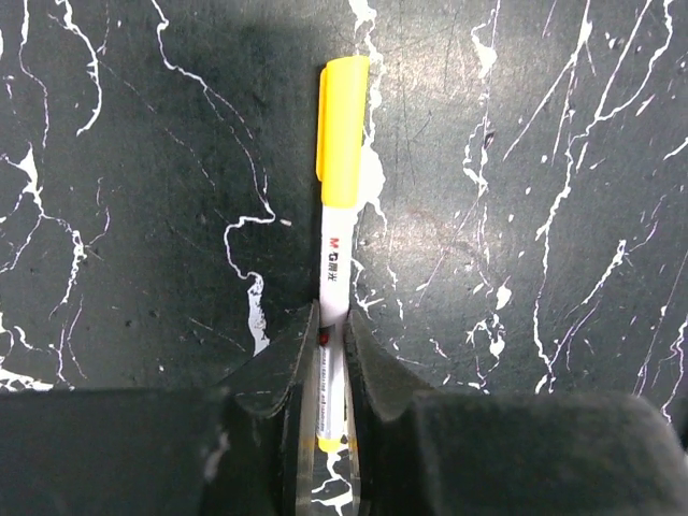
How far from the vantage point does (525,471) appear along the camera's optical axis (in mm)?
30

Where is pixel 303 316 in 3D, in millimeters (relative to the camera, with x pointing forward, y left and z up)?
(131, 10, -17)

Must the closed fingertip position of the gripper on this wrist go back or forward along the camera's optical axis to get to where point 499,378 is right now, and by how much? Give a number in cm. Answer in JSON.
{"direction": "forward", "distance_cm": 2.2}

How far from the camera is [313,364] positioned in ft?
0.40

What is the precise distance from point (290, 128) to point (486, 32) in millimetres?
64

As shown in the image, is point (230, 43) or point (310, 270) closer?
point (230, 43)

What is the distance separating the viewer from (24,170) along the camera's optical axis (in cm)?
12.6

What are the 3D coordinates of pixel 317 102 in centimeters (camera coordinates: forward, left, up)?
(12.6, 0.6, 4.7)

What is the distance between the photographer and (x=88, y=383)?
0.15 m

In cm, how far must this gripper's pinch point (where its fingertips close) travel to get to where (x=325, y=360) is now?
1.7

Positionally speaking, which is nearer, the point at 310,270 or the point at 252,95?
the point at 252,95

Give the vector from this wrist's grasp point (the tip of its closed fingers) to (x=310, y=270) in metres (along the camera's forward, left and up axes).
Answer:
(-0.003, 0.007, 0.016)

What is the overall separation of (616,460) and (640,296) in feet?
0.54

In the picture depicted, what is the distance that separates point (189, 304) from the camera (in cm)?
14.7

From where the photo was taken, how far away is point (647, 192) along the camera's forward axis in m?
0.15

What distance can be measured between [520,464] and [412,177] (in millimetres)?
115

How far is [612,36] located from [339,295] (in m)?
0.12

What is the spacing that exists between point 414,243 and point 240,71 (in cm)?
7.7

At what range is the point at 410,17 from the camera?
0.12m

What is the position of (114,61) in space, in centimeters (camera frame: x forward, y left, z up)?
(11.7, 6.2, 5.6)

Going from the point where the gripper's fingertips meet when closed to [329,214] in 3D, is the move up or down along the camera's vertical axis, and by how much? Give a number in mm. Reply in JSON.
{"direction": "up", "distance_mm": 33}

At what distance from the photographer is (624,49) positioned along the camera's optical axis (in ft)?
0.42

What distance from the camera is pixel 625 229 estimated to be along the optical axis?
0.496 feet
